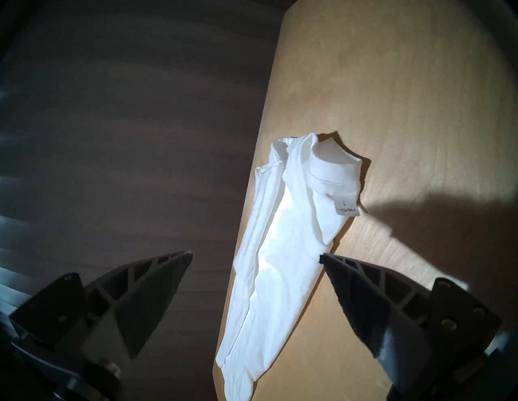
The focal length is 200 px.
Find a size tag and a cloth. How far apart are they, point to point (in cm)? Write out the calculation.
Size tag: at (344, 206), depth ≈ 17.0 cm
Cloth: at (294, 224), depth ≈ 26.1 cm
Gap across the image ≈ 3.9 cm
Depth gap = 26.1 - 17.0 = 9.1 cm
Straight-line distance = √(gap across the image² + depth gap²) = √(3.9² + 9.1²) = 9.9 cm
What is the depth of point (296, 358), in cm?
23.1
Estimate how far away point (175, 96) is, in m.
0.761
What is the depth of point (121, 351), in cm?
5.5
